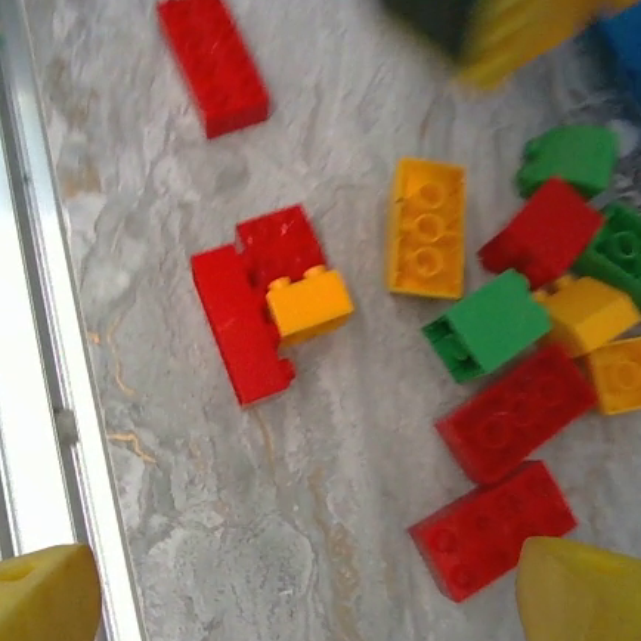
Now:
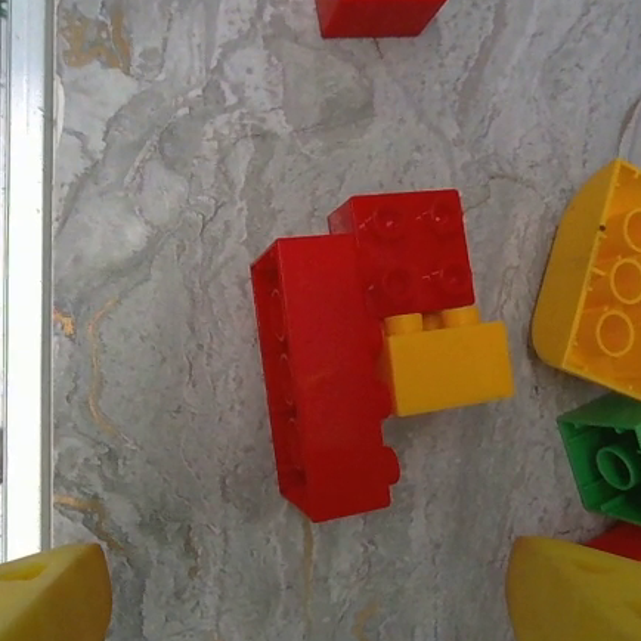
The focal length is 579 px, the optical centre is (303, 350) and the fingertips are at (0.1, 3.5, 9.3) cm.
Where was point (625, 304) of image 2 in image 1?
[430, 242]
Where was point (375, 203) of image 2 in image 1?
[249, 223]
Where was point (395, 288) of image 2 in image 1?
[270, 267]
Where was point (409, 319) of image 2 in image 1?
[281, 282]
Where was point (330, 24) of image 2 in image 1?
[208, 131]
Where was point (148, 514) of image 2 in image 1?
[163, 436]
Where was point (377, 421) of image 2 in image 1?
[272, 345]
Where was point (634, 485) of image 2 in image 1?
[467, 354]
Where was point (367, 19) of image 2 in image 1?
[231, 121]
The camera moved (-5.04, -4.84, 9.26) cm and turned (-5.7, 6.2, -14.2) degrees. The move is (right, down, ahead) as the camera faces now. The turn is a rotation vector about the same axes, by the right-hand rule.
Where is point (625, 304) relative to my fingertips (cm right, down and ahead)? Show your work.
Same point in image 1: (430, 242)
Lens distortion: small
Corrected for the turn = (430, 242) rotated by (5.7, -6.2, 14.2) degrees = (398, 212)
Shift in x = 398 - 625 = -227 px
Pixels from centre = 398 - 303 = 95 px
Depth = (focal length * move right - pixels from centre * move ahead) / shift = (579 * (-5.04) - 95 * 9.26) / (-227) = (-2918.16 - 879.7) / (-227) = -3797.86 / (-227) = 16.7 cm
Right of the camera = (x - centre x) * depth / focal length = (625 - 303) * 16.7 / 579 = 9.3 cm
Down from the camera = (y - centre y) * depth / focal length = (304 - 350) * 16.7 / 579 = -1.3 cm
Offset = (right, down, depth) - fingertips = (9.3, -1.3, 16.7) - (0.1, 3.5, 9.3) = (9.2, -4.8, 7.4) cm
Would the fingertips close on that exact spot? no
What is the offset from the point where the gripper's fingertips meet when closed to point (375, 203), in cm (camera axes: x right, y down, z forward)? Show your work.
Same point in image 1: (249, 223)
Lens distortion: small
Corrected for the turn = (249, 223) rotated by (5.7, -6.2, 14.2) degrees = (225, 142)
Shift in x = 225 - 375 = -150 px
Pixels from centre = 225 - 303 = -78 px
Depth = (focal length * move right - pixels from centre * move ahead) / shift = (579 * (-5.04) - (-78) * 9.26) / (-150) = (-2918.16 - (-722.28)) / (-150) = -2195.88 / (-150) = 14.6 cm
Right of the camera = (x - centre x) * depth / focal length = (375 - 303) * 14.6 / 579 = 1.8 cm
Down from the camera = (y - centre y) * depth / focal length = (203 - 350) * 14.6 / 579 = -3.7 cm
Offset = (right, down, depth) - fingertips = (1.8, -3.7, 14.6) - (0.1, 3.5, 9.3) = (1.7, -7.2, 5.3) cm
Would the fingertips close on that exact spot? no
